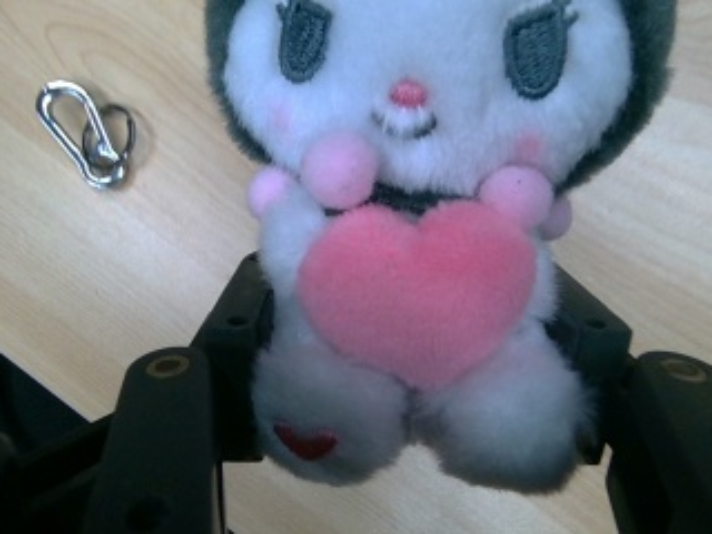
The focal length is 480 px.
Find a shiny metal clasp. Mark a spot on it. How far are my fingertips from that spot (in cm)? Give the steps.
Where the fingertips would meet: pixel (390, 304), depth ≈ 11.2 cm
Shiny metal clasp: pixel (99, 161), depth ≈ 21.3 cm
Ahead = object depth - fingertip depth = 21.3 - 11.2 = 10.1 cm
Right of the fingertips ≈ -12.1 cm
Down from the fingertips ≈ -5.6 cm
Distance = √(ahead² + right² + down²) = √(10.1² + (-12.1)² + (-5.6)²) = 16.7 cm
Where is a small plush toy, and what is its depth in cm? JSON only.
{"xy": [428, 114], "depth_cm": 6.8}
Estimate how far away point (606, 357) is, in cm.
7.4
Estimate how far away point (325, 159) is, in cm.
6.9
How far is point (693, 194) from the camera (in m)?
0.19
